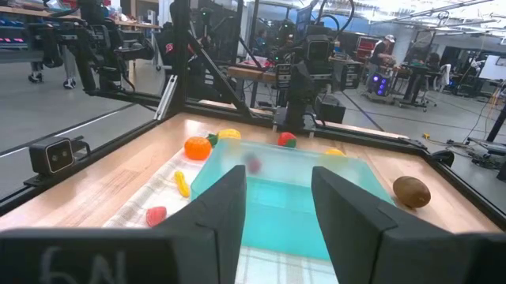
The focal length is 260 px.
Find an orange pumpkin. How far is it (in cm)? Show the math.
Position in the image: (198, 145)
Edge pixels: (198, 136), (198, 159)
Size in pixels = 159 - 136 = 23 px
Actual size ≈ 4.5 cm
Distance = focal length · actual size / size in pixels = 260 · 4.5 / 23 = 50.9 cm
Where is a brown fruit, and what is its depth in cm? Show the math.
Position in the image: (412, 192)
Edge pixels: (401, 202), (421, 182)
Size in pixels = √((421 - 401)² + (202 - 182)²) = 28 px
Actual size ≈ 5.0 cm
Distance = focal length · actual size / size in pixels = 260 · 5.0 / 28 = 46.4 cm
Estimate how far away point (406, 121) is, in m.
4.096
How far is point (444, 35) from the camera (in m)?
4.666
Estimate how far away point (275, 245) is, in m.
0.310
